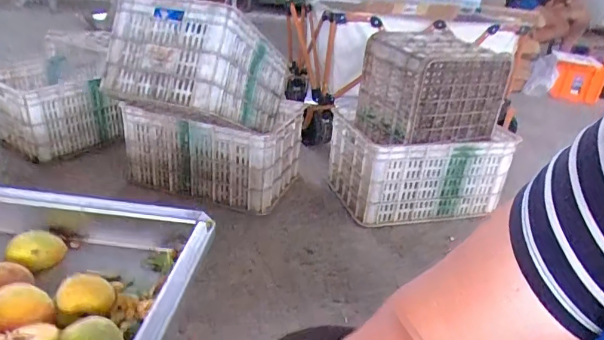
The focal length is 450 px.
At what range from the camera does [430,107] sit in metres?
1.30

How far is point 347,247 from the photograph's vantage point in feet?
4.32

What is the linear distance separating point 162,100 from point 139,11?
0.22 meters

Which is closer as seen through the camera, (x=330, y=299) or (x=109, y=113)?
(x=330, y=299)

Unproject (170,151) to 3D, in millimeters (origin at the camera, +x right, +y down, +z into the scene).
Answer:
(-415, -60, 1437)

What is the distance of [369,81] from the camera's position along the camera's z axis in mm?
1439

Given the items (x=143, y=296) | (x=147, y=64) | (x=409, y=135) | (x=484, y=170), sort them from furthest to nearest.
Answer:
(x=484, y=170) → (x=409, y=135) → (x=147, y=64) → (x=143, y=296)

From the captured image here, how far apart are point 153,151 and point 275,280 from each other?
0.57 m

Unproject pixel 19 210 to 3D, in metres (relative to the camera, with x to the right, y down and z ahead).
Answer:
(-0.358, 0.051, 0.576)

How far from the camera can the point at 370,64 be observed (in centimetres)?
140.6

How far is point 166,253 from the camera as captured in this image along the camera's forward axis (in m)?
0.57

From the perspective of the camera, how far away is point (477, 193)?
4.944 ft

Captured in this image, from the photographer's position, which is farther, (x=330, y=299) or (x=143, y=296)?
(x=330, y=299)

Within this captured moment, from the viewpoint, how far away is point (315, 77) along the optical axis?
2.06 m

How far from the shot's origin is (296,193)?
160.8 cm

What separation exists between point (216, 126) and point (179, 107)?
0.495ft

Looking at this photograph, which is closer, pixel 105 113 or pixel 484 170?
pixel 484 170

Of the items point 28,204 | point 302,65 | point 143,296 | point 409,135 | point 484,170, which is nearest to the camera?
point 143,296

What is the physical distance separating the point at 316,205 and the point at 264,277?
45.3cm

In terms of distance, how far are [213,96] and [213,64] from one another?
0.370ft

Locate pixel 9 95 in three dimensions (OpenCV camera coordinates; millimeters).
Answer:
(-977, -251, 1518)

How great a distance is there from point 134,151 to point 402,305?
128.1 centimetres

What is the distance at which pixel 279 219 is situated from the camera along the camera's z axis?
1436 mm
